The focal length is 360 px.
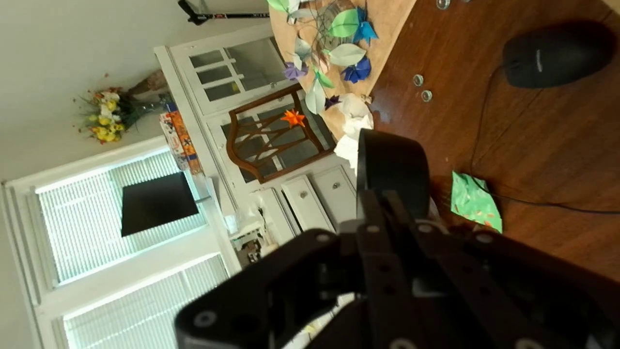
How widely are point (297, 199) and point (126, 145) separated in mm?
1401

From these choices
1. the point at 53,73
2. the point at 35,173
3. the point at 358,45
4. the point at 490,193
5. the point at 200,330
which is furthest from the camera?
the point at 35,173

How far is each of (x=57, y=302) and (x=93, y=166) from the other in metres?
0.818

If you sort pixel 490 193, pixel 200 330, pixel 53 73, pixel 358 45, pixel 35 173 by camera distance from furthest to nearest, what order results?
pixel 35 173 > pixel 53 73 > pixel 358 45 > pixel 490 193 > pixel 200 330

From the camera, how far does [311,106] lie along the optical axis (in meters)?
0.732

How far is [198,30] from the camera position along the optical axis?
2.298 m

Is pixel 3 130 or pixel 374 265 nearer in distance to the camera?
pixel 374 265

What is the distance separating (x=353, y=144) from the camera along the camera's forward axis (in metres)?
0.761

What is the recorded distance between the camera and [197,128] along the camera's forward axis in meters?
2.063

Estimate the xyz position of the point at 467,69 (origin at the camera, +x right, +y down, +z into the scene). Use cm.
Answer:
(21.1, -14.5, 48.5)

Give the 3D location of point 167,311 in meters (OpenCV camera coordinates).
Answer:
(-0.855, 0.802, 2.096)

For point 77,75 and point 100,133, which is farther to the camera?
point 100,133

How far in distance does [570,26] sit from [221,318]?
407 mm

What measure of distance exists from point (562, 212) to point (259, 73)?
2179 mm

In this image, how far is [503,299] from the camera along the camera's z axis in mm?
84

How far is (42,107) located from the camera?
2.177m

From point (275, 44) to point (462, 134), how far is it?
219.6 centimetres

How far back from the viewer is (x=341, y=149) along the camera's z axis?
78.8 centimetres

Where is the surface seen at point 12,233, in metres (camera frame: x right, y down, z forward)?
(-1.721, 0.331, 2.043)

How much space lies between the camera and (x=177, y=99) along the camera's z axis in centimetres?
213.8

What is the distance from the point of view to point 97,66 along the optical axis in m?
2.128

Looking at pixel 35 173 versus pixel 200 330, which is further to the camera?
pixel 35 173

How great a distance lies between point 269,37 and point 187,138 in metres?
0.968
